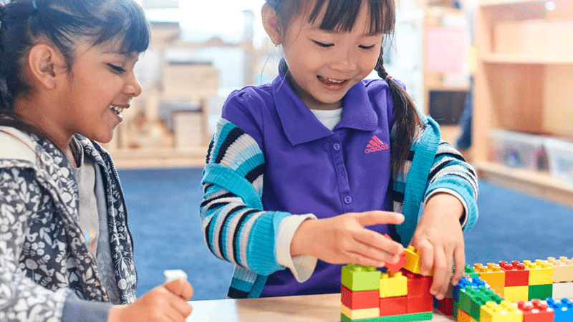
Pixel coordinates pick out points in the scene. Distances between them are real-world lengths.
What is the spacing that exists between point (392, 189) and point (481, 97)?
2.59m

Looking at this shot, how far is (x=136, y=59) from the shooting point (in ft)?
2.73

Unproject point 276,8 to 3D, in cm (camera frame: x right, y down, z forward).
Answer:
(-1, -22, 88)

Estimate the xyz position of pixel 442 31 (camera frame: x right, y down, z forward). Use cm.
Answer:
(90, -75, 358)

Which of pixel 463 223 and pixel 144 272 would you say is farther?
pixel 144 272

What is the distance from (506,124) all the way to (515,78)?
26 cm

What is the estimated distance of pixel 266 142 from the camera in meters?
0.88

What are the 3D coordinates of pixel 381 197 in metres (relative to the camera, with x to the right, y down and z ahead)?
(0.14, 0.06, 0.92)

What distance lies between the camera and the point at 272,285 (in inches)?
35.1

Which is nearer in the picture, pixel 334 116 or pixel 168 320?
pixel 168 320

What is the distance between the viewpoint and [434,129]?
0.93m

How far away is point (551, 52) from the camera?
3.10 meters

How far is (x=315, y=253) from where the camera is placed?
0.66m

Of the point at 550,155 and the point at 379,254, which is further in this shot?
the point at 550,155

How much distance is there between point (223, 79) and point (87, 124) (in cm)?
398

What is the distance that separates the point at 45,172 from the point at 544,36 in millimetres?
2965

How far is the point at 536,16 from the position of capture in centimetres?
311

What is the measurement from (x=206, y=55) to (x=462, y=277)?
14.0 feet

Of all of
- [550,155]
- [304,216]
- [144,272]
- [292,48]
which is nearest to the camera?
[304,216]

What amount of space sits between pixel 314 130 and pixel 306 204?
0.35ft

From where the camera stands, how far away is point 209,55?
187 inches

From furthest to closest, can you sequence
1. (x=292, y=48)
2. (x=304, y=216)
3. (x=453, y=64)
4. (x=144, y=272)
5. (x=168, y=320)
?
(x=453, y=64) > (x=144, y=272) > (x=292, y=48) > (x=304, y=216) > (x=168, y=320)

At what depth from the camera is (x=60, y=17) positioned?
0.75 m
